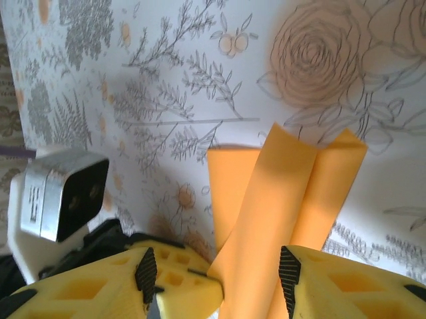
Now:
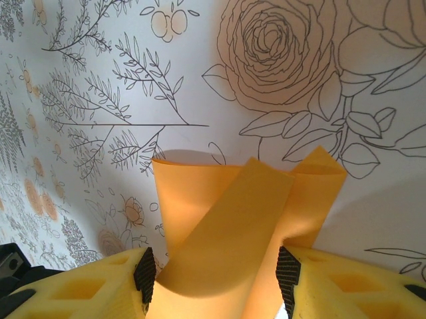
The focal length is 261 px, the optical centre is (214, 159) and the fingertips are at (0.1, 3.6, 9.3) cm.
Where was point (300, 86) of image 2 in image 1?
[333, 86]
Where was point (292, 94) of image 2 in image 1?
[327, 92]
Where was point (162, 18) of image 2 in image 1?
[228, 40]
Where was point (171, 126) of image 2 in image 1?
[227, 121]
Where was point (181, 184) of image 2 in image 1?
[232, 167]
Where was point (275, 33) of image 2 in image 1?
[315, 49]
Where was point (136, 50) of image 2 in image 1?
[204, 63]
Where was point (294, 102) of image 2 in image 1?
[328, 99]
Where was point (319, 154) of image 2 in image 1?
[345, 135]
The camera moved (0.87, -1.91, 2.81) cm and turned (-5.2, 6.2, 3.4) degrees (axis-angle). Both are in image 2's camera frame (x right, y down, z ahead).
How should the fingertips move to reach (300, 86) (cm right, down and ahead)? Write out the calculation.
In image 1: (333, 86)
Lens distortion: small
Corrected for the turn = (333, 86) rotated by (5.2, -6.2, -3.4) degrees = (298, 57)
Shift in y = 57 − 86 = -29 px
Pixels from centre = 57 − 159 = -102 px
Depth = (focal length × move down − pixels from centre × move ahead) / shift = (261 × (-1.91) − (-102) × 2.81) / (-29) = (-498.51 − (-286.62)) / (-29) = -211.89 / (-29) = 7.3 cm
Right of the camera = (x − centre x) × depth / focal length = (300 − 214) × 7.3 / 261 = 2.4 cm
Down from the camera = (y − centre y) × depth / focal length = (86 − 159) × 7.3 / 261 = -2.0 cm
Offset = (right, down, depth) − fingertips = (2.4, -2.0, 7.3) − (0.1, 3.6, 9.3) = (2.3, -5.6, -2.0) cm
Would closing now pinch that exact spot? no
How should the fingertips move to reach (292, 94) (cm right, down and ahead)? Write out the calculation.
In image 1: (327, 92)
Lens distortion: small
Corrected for the turn = (327, 92) rotated by (5.2, -6.2, -3.4) degrees = (293, 64)
Shift in y = 64 − 94 = -30 px
Pixels from centre = 64 − 159 = -95 px
Depth = (focal length × move down − pixels from centre × move ahead) / shift = (261 × (-1.91) − (-95) × 2.81) / (-30) = (-498.51 − (-266.95)) / (-30) = -231.56 / (-30) = 7.7 cm
Right of the camera = (x − centre x) × depth / focal length = (292 − 214) × 7.7 / 261 = 2.3 cm
Down from the camera = (y − centre y) × depth / focal length = (94 − 159) × 7.7 / 261 = -1.9 cm
Offset = (right, down, depth) − fingertips = (2.3, -1.9, 7.7) − (0.1, 3.6, 9.3) = (2.2, -5.5, -1.6) cm
Would closing now pinch that exact spot? no
